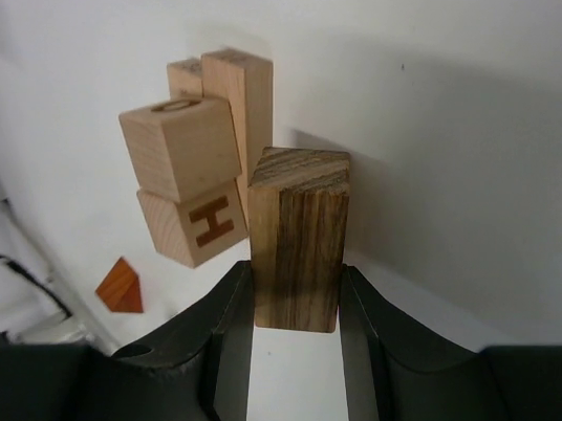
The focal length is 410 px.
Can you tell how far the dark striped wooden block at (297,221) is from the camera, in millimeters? The camera is 125mm from the dark striped wooden block at (297,221).
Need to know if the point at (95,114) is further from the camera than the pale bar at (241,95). yes
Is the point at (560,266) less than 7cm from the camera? no
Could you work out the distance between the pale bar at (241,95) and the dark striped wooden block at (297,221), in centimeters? Best guess: 5.0cm.
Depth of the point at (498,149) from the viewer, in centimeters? The camera is 10.2cm from the point at (498,149).
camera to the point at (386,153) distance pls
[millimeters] 128mm or so.
